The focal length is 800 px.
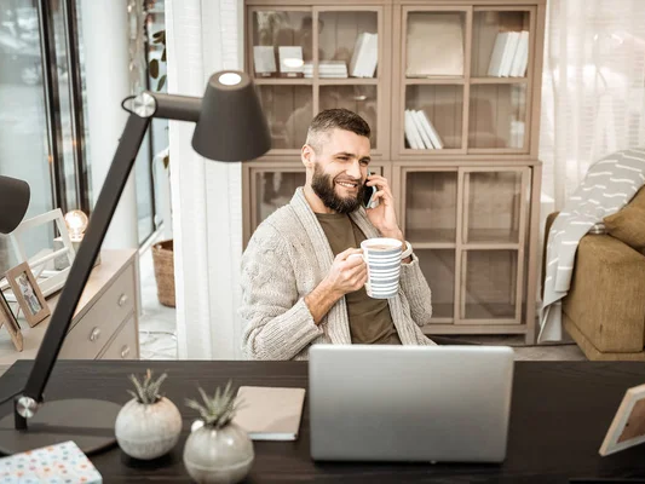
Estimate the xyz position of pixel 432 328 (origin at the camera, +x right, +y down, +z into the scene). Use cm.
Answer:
(53, 42, 383)

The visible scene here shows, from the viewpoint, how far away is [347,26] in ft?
11.8

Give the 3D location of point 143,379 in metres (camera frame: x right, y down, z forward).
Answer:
(-0.36, 0.28, 1.61)

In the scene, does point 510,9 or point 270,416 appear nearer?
point 270,416

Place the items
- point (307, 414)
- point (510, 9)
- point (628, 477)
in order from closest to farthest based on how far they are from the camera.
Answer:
1. point (628, 477)
2. point (307, 414)
3. point (510, 9)

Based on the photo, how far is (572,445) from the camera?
1.35m

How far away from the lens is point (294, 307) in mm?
1904

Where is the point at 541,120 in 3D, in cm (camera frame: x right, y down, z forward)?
(116, -64, 419)

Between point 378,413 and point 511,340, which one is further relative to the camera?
point 511,340

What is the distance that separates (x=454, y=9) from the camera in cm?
353

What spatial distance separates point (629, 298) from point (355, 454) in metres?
2.07

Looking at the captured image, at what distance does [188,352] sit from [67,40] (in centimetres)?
158

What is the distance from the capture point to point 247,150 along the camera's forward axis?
1.24m

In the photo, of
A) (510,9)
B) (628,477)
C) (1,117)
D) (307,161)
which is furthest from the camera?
(510,9)

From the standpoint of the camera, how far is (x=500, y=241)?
147 inches

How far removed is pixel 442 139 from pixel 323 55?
26.5 inches

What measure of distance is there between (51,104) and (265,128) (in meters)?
2.56

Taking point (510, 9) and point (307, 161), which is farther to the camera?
point (510, 9)

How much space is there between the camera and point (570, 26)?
13.3 ft

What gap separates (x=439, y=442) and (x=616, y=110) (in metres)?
3.31

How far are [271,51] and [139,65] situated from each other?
4.90 feet

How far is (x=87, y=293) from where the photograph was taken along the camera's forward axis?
244 cm

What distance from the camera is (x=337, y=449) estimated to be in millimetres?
1275
